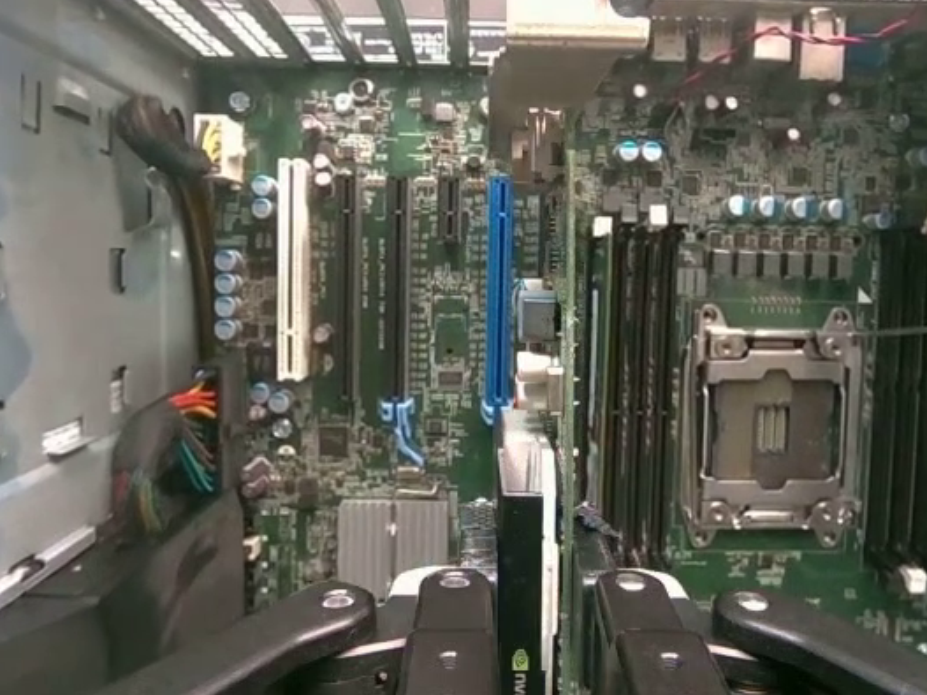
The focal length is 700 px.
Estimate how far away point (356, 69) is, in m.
0.28
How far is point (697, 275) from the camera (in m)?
0.29
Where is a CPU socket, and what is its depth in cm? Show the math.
Location: (771, 393)
Edges: (771, 328), (771, 528)
Size in the image = 528 − 328 = 200 px
Physical size ≈ 8.4 cm
Depth = focal length × physical size / size in the image = 700 × 8.4 / 200 = 29.4 cm
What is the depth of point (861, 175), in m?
0.29
